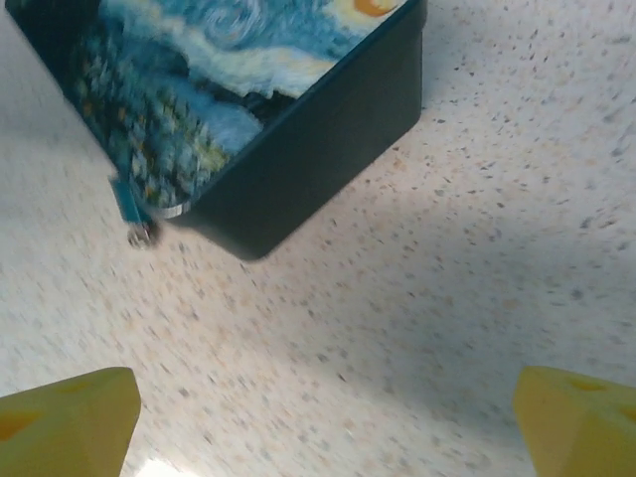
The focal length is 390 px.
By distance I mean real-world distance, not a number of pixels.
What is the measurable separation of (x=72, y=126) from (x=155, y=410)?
198mm

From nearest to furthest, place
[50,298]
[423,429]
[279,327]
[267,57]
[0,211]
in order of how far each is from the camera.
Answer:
[267,57]
[423,429]
[279,327]
[50,298]
[0,211]

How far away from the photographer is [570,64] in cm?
18.9

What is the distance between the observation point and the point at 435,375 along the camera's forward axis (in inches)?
6.44

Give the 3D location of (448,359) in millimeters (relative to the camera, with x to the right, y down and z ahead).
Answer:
(55, 49, 164)

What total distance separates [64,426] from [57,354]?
0.574 ft

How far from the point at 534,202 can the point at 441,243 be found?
0.148ft

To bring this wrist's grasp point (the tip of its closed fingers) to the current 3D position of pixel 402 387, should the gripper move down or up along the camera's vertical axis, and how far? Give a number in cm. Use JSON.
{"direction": "down", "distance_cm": 2.7}

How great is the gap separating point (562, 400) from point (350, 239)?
4.84 inches

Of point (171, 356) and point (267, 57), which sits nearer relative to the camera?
point (267, 57)

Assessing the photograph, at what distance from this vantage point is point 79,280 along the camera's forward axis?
223 mm

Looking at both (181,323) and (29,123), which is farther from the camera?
(29,123)

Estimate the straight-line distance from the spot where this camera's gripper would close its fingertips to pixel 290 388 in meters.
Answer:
0.090

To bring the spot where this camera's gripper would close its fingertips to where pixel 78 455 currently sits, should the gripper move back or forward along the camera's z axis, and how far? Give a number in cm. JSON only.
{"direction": "back", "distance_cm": 1.9}

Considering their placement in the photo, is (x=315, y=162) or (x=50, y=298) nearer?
(x=315, y=162)

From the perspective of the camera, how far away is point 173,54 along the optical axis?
0.150 m

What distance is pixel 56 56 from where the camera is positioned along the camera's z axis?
0.553ft

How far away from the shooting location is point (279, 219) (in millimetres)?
175

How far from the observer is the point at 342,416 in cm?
16.7

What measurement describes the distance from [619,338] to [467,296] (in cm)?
5.8

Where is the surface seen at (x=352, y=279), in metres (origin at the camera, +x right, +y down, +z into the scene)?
(0.015, 0.018, 0.184)

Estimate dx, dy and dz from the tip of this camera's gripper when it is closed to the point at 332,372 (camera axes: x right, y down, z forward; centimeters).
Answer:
(0.4, 2.3, 8.1)

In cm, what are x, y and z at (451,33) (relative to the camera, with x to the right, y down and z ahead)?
(7.2, -11.4, 21.1)

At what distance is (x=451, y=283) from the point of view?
173 millimetres

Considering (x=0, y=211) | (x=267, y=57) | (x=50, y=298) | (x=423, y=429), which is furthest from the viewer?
(x=0, y=211)

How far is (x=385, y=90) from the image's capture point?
0.157 meters

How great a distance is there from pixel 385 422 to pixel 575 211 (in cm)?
12.4
